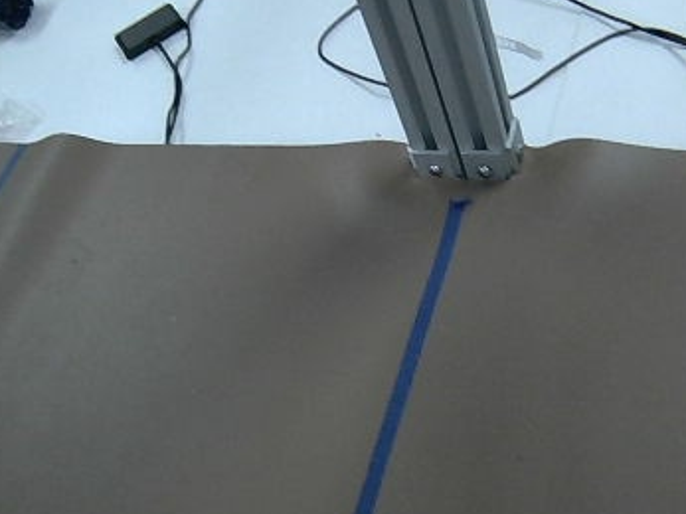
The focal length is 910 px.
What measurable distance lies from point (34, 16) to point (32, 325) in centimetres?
62.0

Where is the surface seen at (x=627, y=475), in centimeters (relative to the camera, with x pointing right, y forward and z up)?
(13.9, 43.6, -10.6)

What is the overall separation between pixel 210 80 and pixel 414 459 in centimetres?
57.1

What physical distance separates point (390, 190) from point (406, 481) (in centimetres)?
20.9

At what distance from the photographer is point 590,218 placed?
539 millimetres

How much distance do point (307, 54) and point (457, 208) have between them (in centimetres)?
39.5

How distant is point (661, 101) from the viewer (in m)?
0.722

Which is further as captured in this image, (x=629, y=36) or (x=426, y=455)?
(x=629, y=36)

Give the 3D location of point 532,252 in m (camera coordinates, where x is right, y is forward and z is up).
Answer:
(0.112, 0.538, 0.003)

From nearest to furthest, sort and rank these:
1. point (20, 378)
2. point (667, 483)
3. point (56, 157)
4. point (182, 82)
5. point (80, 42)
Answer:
1. point (667, 483)
2. point (20, 378)
3. point (56, 157)
4. point (182, 82)
5. point (80, 42)

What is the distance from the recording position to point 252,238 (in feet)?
2.044

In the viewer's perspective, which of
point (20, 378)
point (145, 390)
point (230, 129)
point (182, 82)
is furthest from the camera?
point (182, 82)

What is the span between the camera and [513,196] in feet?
1.856

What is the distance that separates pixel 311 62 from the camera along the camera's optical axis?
0.907 meters

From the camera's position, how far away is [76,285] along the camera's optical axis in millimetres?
651

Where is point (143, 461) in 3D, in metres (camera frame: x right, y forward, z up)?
(-0.118, 0.536, -0.121)

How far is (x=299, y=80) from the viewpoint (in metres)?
0.895

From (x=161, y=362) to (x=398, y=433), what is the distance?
0.567 feet

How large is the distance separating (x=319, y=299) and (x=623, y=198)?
0.194 m

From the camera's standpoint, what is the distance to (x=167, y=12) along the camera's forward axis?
102.4 cm

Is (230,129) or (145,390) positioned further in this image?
(230,129)

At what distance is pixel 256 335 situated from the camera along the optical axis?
56.8cm

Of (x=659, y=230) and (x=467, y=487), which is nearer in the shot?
(x=467, y=487)
